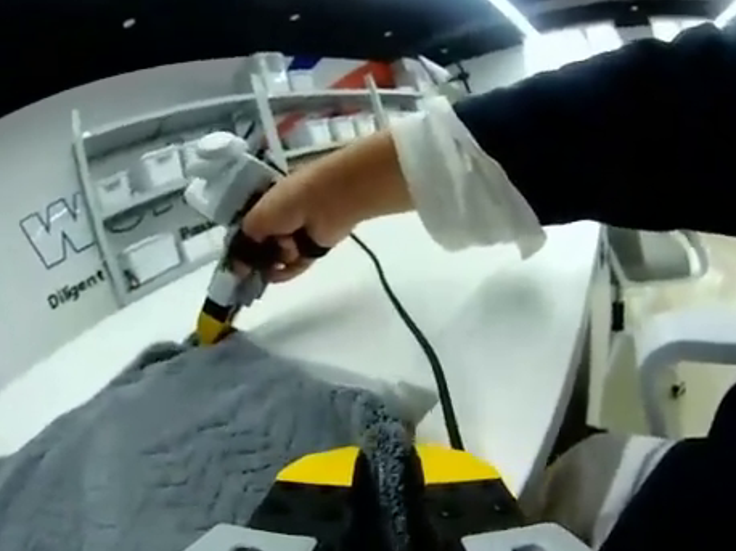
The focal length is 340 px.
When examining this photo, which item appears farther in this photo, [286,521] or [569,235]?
[569,235]

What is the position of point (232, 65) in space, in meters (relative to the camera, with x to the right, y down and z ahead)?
(-1.409, -2.173, 2.827)

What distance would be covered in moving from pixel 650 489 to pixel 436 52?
19.057 feet

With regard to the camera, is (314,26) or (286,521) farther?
(314,26)

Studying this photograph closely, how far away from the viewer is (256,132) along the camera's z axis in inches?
121.09

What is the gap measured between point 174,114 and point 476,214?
8.569 feet

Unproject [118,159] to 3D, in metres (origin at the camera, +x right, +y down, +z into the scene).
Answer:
(-2.022, -0.965, 2.100)

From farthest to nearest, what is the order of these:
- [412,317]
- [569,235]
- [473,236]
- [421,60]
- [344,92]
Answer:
[344,92] → [421,60] → [569,235] → [412,317] → [473,236]

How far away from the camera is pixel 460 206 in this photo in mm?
213

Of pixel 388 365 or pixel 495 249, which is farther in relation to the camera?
pixel 495 249

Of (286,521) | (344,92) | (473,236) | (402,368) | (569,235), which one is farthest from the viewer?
(344,92)

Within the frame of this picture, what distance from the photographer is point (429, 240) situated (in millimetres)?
477

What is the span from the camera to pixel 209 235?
98.31 inches

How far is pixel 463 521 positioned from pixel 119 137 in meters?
2.77

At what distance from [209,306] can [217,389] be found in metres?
0.10

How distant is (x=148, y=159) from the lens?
1.81m

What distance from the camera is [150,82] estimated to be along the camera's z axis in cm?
224.3

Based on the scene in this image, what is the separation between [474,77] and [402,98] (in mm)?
1778

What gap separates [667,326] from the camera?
0.23m

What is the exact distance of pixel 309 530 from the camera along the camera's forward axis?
6.1 cm

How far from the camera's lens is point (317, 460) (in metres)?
0.10

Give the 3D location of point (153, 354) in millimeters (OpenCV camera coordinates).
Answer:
(-217, 75, 288)

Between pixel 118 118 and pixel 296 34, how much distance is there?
2.02 meters
